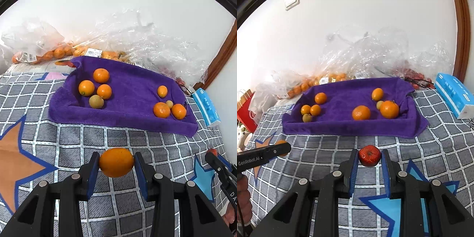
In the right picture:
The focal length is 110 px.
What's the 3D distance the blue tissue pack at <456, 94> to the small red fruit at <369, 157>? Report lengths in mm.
279 millimetres
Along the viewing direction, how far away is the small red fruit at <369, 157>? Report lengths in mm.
107 millimetres
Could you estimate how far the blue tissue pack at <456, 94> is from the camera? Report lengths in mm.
225 millimetres
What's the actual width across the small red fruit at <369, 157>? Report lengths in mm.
23 millimetres
